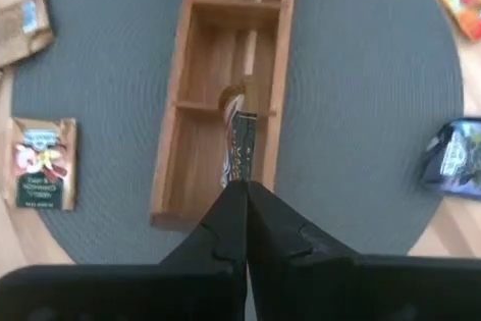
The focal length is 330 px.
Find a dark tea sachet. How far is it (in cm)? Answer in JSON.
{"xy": [467, 159], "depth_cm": 23.9}
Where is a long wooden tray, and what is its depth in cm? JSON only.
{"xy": [231, 44], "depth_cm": 27.0}
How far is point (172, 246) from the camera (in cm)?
26.1
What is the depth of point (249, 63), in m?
0.267
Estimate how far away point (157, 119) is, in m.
0.277
